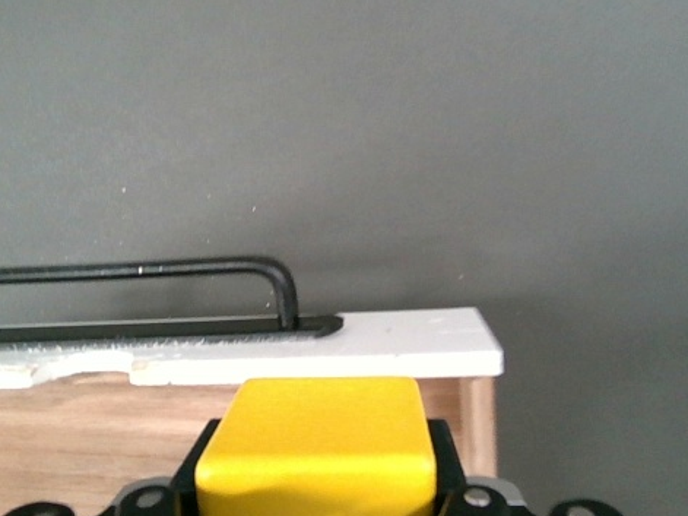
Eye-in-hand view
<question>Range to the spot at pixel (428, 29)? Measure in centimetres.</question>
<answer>36.1 cm</answer>
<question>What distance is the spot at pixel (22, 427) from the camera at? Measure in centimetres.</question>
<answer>29.8 cm</answer>
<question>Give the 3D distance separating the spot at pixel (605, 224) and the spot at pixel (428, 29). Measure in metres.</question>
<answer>0.172 m</answer>
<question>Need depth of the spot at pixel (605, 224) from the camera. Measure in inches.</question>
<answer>14.6 in</answer>
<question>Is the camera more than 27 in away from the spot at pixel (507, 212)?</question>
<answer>no</answer>
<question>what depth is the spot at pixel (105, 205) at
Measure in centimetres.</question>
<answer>39.1 cm</answer>
